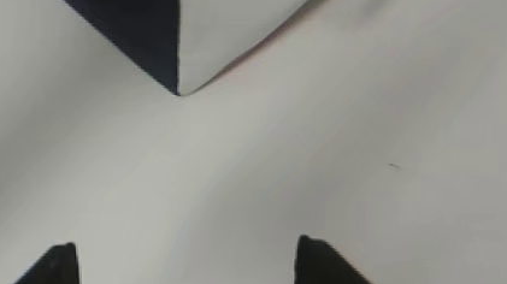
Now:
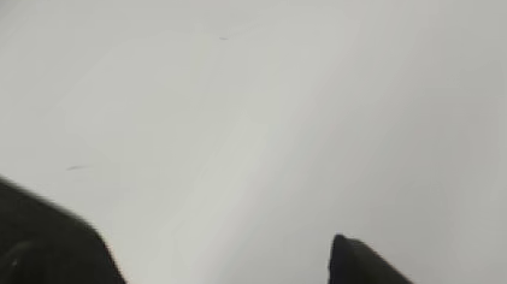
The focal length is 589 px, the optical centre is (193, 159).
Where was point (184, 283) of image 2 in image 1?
out of view
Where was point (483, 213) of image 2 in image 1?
out of view
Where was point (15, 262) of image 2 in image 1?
on the gripper
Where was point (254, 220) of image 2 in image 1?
out of view
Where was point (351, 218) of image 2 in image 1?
out of view
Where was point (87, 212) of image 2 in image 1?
out of view
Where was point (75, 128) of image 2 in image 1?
out of view
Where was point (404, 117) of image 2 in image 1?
out of view
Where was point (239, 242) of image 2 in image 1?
out of view
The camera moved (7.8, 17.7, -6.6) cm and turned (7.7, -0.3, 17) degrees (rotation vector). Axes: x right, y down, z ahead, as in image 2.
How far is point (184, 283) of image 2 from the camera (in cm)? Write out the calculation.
In image 1: out of view, so can't triangulate
Estimated depth ≈ 31.6 cm
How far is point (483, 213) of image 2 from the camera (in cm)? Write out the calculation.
In image 1: out of view, so can't triangulate
Estimated depth ≈ 32.1 cm
